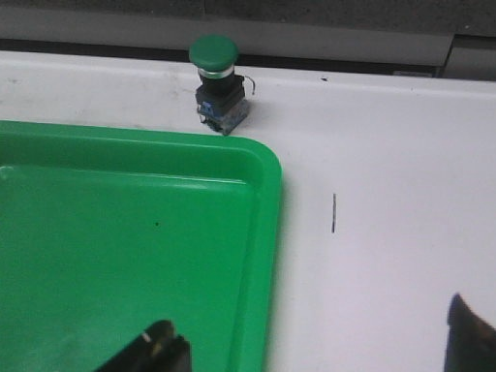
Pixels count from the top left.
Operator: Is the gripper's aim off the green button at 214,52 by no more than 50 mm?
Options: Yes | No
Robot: No
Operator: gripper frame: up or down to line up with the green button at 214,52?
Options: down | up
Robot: up
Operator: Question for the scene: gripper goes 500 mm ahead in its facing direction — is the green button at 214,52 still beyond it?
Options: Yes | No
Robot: No
